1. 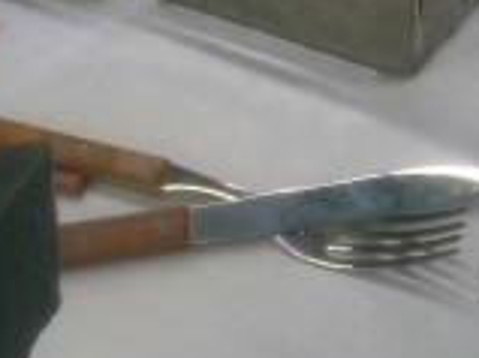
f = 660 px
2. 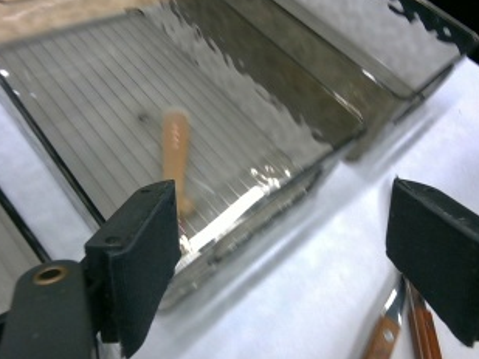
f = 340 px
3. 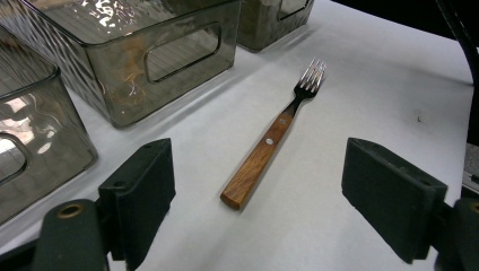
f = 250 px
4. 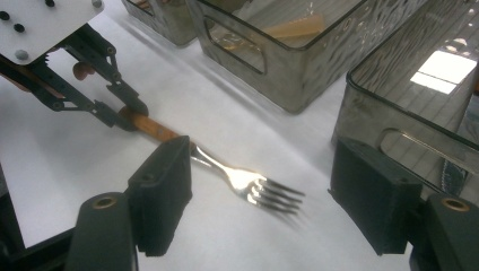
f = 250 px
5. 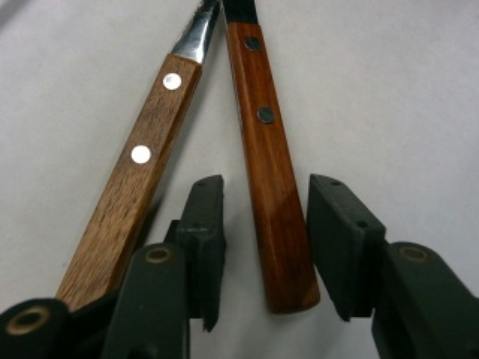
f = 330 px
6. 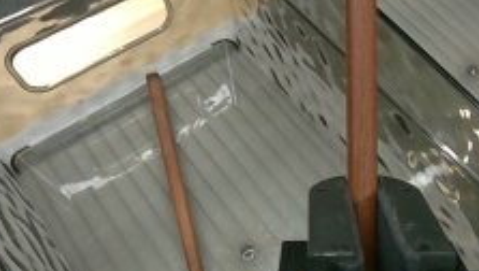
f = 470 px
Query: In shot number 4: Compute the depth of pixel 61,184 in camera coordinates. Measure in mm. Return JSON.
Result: {"answer_mm": 230}
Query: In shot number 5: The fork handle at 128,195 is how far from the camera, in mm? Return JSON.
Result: {"answer_mm": 102}
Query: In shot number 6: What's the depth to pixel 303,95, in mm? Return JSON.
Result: {"answer_mm": 262}
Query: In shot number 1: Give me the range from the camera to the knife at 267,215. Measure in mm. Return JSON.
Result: {"answer_mm": 218}
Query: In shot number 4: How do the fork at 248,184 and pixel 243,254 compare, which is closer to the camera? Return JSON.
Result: {"answer": "pixel 243,254"}
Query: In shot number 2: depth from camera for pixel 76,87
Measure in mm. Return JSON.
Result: {"answer_mm": 270}
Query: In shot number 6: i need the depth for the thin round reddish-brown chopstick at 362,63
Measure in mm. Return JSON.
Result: {"answer_mm": 88}
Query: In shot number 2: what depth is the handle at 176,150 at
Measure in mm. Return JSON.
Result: {"answer_mm": 247}
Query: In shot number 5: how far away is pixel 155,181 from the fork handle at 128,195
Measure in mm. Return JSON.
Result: {"answer_mm": 9}
